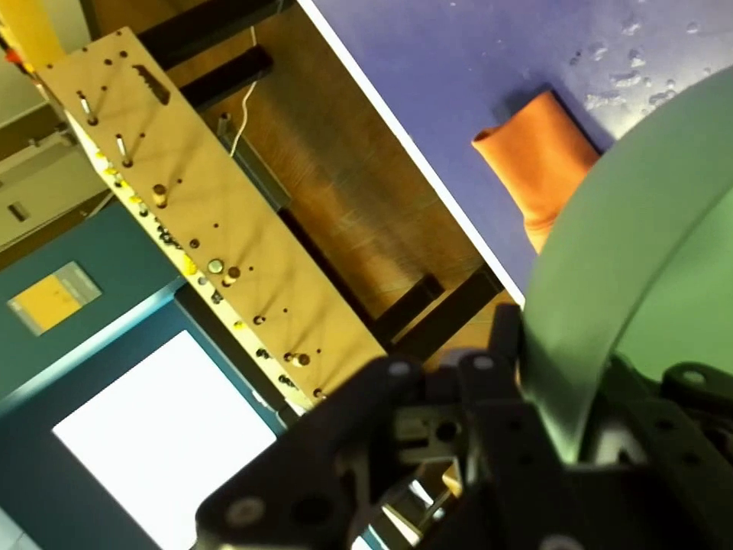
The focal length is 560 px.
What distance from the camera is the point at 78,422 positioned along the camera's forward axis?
4.135 m

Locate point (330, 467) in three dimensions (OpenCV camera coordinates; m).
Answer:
(-0.006, 0.032, 0.094)

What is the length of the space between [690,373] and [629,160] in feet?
0.159

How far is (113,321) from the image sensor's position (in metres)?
3.727

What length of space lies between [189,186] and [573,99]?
1816mm

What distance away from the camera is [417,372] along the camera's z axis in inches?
4.69

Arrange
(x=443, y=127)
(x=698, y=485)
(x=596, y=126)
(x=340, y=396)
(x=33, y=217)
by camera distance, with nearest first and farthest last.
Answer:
(x=698, y=485) < (x=340, y=396) < (x=596, y=126) < (x=443, y=127) < (x=33, y=217)

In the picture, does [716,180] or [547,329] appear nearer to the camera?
[716,180]

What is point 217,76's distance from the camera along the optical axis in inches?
109.20

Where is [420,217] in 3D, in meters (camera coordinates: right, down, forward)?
(0.235, -0.250, 2.409)

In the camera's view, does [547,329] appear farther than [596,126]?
No

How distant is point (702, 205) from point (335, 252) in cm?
364.7

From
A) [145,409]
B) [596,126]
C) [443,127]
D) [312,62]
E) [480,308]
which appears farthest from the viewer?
[145,409]

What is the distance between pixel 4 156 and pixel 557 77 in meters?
5.858

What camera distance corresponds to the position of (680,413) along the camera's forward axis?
0.096 metres

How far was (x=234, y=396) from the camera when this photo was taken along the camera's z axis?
441.6 centimetres

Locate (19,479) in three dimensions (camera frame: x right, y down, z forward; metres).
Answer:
(-2.311, 1.371, 3.992)

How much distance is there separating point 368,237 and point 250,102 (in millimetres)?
1019

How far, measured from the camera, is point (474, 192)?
0.500m

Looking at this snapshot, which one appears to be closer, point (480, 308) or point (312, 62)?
point (480, 308)

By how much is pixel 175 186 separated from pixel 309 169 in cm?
122.1

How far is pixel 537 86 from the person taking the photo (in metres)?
0.361

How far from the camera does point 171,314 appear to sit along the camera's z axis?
4.352m
